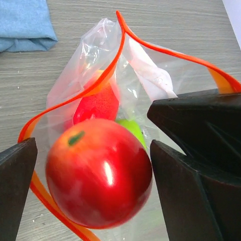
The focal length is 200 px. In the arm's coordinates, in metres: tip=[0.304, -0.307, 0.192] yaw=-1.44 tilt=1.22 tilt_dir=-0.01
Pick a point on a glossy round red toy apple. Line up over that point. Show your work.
Glossy round red toy apple: pixel (98, 181)
Spot straight below the gripper: (93, 143)
Offset right in the image ≈ -0.008 m, ignoring height (the point only appears right of the landing spot because of the viewpoint)
Offset up in the image ≈ -0.028 m
Image right, in the arm's axes = (cos(yaw), sin(yaw)) = (cos(-1.44), sin(-1.44)) = (0.130, -0.991)
Image up, in the arm's axes = (-sin(yaw), cos(yaw)) = (0.991, 0.130)
Move = offset right × image right + offset up × image up = -0.008 × (0.130, -0.991) + (-0.028) × (0.991, 0.130) = (-0.029, 0.004) m
Goal = tip + move = (0.304, -0.307) + (-0.029, 0.004) = (0.275, -0.303) m
Length of the move = √((-0.029)² + 0.004²) = 0.029 m
Lined up before the move (within 0.02 m)? 0.029 ≥ 0.02, so no
